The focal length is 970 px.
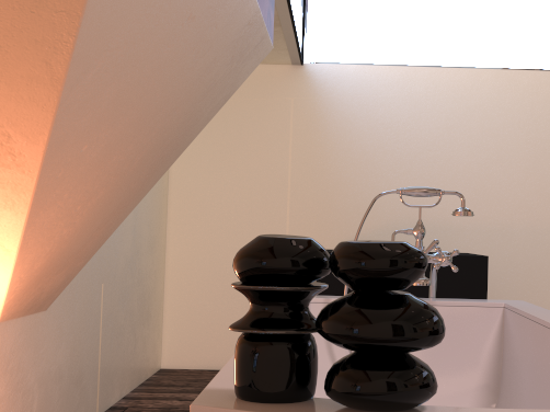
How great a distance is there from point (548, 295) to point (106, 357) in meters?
2.80

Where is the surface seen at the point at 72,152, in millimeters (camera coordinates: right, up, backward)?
(-499, 132, -2476)

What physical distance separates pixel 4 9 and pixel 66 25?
0.37 ft

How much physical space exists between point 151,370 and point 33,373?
2.27m

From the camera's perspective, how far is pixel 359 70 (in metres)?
6.05

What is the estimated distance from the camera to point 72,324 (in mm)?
4036

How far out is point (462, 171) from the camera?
5.98 m

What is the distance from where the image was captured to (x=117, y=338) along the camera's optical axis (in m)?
4.85

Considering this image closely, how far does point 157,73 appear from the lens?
2590mm

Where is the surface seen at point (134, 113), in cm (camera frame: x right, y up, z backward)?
(-38, 25, -268)

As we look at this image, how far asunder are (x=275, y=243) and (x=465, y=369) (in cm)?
199

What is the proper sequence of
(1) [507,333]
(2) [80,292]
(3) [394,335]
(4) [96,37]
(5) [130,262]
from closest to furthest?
(3) [394,335], (4) [96,37], (1) [507,333], (2) [80,292], (5) [130,262]

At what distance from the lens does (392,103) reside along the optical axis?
6031 millimetres

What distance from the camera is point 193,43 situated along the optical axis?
267 centimetres

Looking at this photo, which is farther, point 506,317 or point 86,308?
point 86,308

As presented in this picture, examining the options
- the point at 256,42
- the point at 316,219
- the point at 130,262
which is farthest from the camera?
the point at 316,219

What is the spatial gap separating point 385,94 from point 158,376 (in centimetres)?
219

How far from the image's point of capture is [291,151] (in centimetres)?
606

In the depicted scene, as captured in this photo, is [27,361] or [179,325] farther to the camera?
[179,325]

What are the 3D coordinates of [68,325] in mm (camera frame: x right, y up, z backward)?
(-817, -479, -3971)

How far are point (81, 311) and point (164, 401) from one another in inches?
38.1

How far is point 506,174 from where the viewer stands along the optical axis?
5961 mm

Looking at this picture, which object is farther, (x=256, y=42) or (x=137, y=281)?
(x=137, y=281)
